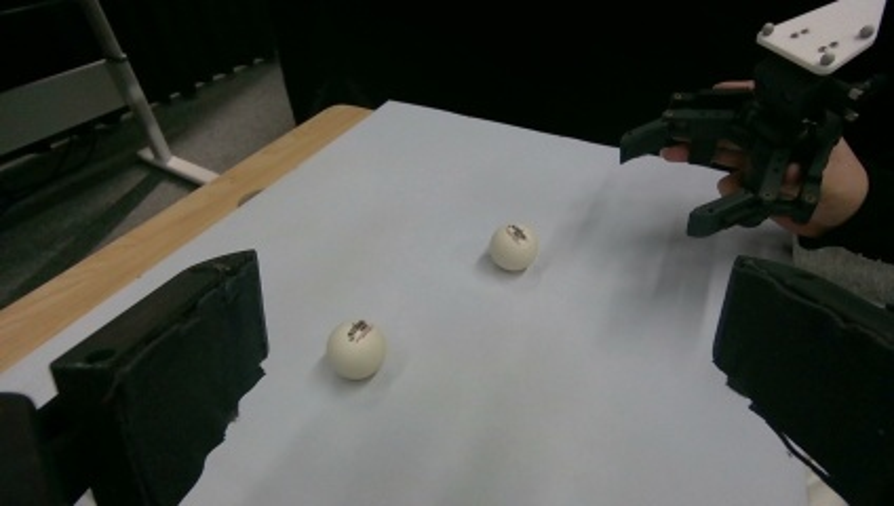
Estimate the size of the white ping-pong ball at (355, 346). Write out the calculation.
Actual span: about 3.7 cm
Edges: (355, 321), (355, 378)
Apparent span = 378 - 321 = 57 px
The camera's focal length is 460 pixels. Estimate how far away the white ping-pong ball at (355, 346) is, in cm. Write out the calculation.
Depth = focal length * actual span / apparent span = 460 * 3.7 / 57 = 29.9 cm
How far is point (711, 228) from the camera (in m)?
0.296
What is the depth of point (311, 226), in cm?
44.5
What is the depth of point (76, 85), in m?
1.426
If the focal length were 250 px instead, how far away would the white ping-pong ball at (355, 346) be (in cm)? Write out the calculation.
Depth = focal length * actual span / apparent span = 250 * 3.7 / 57 = 16.2 cm
